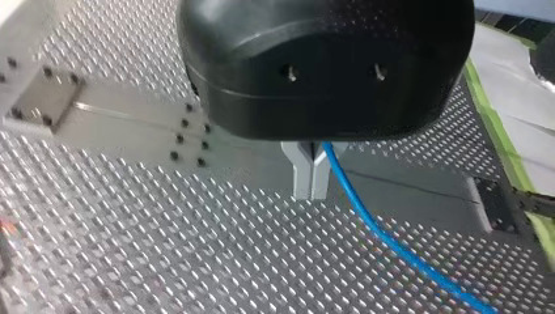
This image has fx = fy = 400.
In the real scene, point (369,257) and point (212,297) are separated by 19.5cm, point to point.
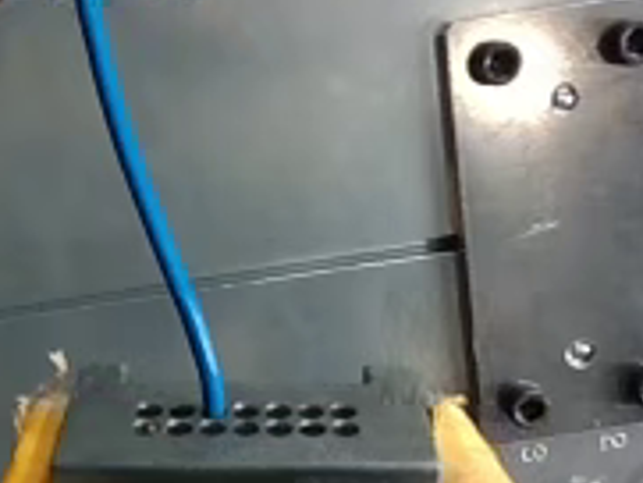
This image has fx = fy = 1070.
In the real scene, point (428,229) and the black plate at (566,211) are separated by 3.2cm, point to point.
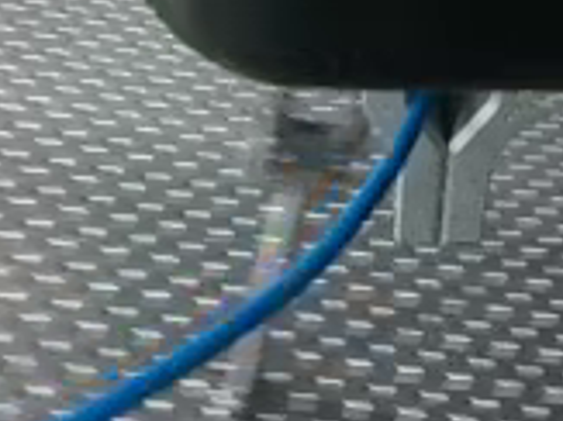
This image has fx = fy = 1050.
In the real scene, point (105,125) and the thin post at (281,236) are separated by 18.2cm, point to point.
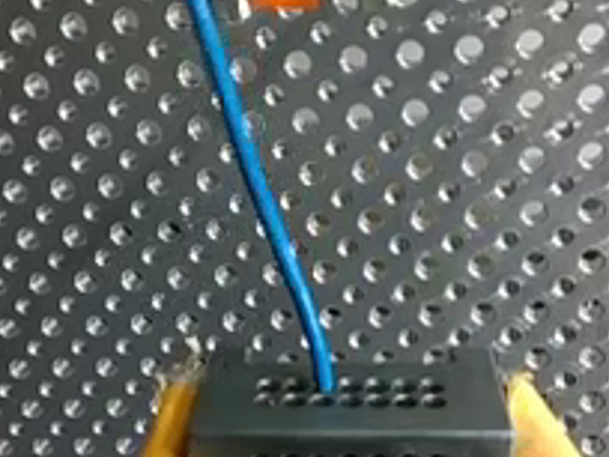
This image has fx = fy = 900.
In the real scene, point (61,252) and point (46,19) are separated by 9.1cm, point to point.
